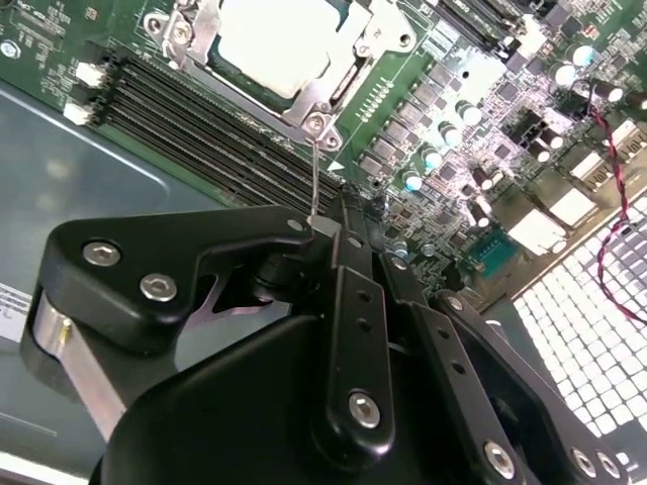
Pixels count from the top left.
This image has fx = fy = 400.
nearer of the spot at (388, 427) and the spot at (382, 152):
the spot at (388, 427)
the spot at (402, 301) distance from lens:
10.4cm
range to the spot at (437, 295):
12.0cm
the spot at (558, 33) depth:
16.9cm
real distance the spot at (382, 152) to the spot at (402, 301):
10.7cm
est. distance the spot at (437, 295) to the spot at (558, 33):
13.3cm
